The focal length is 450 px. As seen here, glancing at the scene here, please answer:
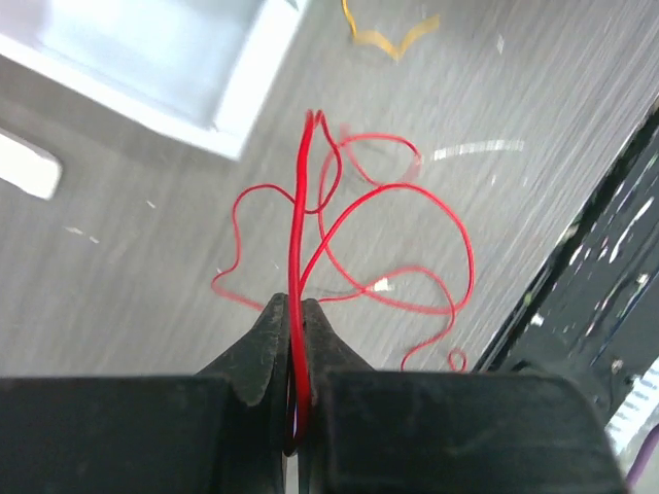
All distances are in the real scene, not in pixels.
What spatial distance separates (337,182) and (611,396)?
0.280m

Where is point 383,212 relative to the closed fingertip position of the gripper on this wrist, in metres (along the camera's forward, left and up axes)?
(0.192, -0.053, 0.045)

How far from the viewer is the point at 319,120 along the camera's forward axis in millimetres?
325

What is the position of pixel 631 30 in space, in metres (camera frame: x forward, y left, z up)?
(0.319, -0.207, 0.149)

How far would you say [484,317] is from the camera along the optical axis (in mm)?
360

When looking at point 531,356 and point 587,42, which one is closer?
point 587,42

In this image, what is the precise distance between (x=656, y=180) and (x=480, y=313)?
0.518ft

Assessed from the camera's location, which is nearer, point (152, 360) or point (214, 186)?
point (214, 186)

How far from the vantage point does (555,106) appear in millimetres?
328

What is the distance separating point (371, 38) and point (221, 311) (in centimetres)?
23.3

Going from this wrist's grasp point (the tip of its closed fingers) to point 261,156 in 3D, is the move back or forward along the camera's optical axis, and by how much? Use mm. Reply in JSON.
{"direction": "forward", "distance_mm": 182}

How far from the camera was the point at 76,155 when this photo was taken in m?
0.327

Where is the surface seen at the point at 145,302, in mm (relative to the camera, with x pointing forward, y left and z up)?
(352, 150, -45)

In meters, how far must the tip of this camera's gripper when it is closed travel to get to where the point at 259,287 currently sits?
0.207

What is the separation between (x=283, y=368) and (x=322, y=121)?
0.264m

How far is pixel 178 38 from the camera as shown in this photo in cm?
31.1

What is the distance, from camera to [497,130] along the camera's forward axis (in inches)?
13.01

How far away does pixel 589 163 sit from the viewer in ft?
1.105

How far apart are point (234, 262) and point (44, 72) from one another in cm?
17.7

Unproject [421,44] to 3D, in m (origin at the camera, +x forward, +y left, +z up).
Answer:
(0.317, -0.064, 0.142)

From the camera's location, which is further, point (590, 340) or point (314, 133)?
point (590, 340)

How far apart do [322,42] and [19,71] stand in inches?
8.90

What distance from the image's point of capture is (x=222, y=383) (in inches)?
1.58

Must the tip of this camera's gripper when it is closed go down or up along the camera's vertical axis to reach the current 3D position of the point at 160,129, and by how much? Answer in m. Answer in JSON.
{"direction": "up", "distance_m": 0.087}

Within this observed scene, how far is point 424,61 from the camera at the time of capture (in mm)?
320
